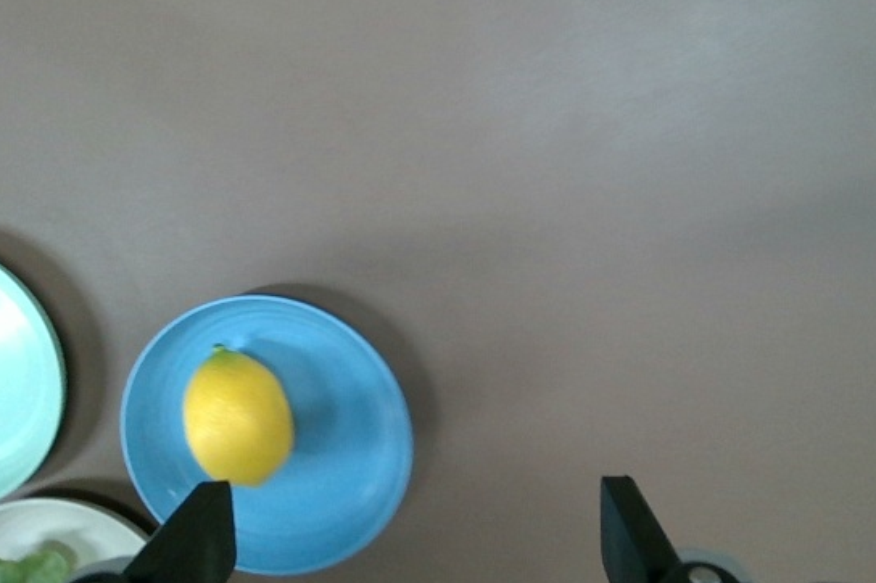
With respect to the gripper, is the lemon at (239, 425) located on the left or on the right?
Left.
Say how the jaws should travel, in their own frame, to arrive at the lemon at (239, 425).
Left 12.0 centimetres, then down 6.4 centimetres, then forward 20.5 centimetres.
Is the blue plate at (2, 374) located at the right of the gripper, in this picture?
Nope.
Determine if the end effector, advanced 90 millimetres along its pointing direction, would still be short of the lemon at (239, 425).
Yep.
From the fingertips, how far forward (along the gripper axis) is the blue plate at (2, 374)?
Approximately 25.2 centimetres.
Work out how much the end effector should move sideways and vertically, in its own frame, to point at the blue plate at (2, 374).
Left 29.6 centimetres, then down 4.6 centimetres.
